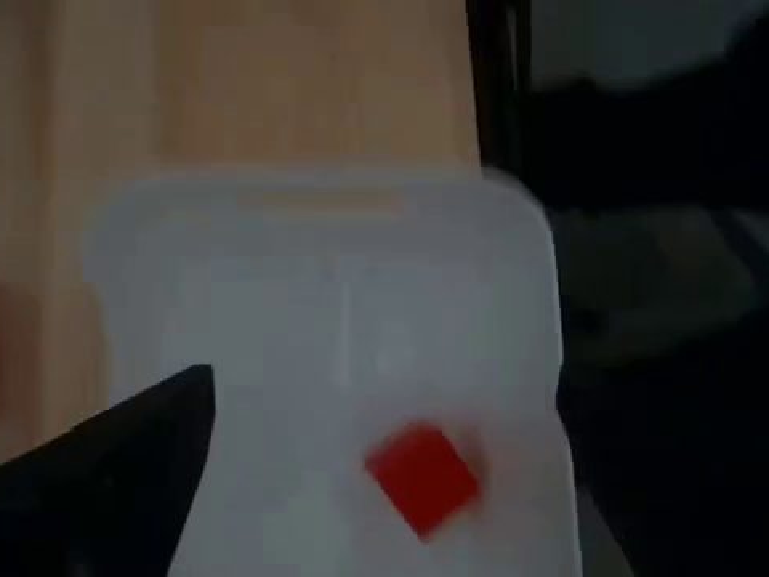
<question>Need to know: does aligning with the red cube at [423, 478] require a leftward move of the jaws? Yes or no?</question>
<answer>No.</answer>
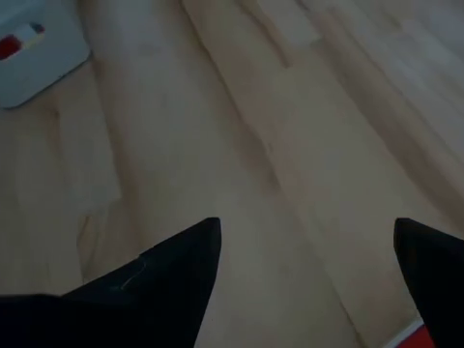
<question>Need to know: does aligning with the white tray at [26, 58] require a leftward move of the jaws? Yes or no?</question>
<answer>Yes.</answer>
